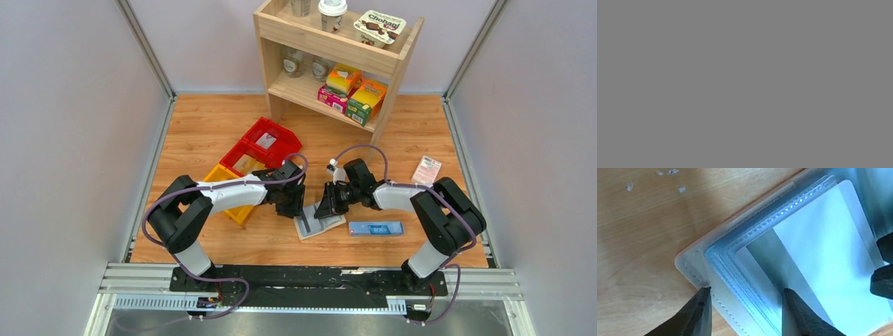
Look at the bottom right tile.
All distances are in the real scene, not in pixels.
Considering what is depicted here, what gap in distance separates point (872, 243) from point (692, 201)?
8.1cm

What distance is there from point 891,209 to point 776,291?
62 millimetres

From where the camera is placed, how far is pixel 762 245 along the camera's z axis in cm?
13.9

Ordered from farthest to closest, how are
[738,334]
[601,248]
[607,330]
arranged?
[738,334], [607,330], [601,248]

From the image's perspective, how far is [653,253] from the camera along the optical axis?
0.134 m

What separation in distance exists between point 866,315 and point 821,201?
2.76 inches

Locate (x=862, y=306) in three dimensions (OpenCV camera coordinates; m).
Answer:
(0.058, 0.027, 0.166)

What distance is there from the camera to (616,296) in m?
0.139

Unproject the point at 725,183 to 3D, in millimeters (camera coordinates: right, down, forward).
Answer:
(-8, -26, 127)

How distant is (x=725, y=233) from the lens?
136mm

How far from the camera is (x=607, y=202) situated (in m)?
0.117

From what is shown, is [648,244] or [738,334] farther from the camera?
[738,334]

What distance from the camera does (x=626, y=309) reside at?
0.474ft

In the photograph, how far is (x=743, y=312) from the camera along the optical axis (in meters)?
0.156

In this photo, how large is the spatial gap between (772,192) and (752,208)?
0.034 feet

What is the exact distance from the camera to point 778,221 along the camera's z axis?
13.6 cm

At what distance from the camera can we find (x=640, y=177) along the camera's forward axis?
116mm

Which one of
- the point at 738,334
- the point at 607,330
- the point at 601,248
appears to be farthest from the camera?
the point at 738,334

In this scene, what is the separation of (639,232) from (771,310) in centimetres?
6.9

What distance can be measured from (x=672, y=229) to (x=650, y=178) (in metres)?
0.022

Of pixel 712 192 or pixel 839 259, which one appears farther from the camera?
pixel 839 259

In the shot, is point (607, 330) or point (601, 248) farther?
point (607, 330)

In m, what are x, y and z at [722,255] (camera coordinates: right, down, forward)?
(-0.009, 0.001, 0.139)
